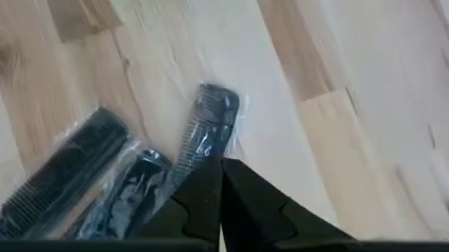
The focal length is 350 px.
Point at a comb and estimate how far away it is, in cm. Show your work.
Position in the image: (35, 207)
Edges: (37, 172), (71, 206)
Size in pixels = √((71 − 37)² + (206 − 172)²) = 48 px
True size ≈ 2.9 cm
Depth = focal length × true size / size in pixels = 350 × 2.9 / 48 = 21.1 cm
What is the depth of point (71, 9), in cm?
22.0
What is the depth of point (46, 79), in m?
0.214
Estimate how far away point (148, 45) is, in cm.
22.3
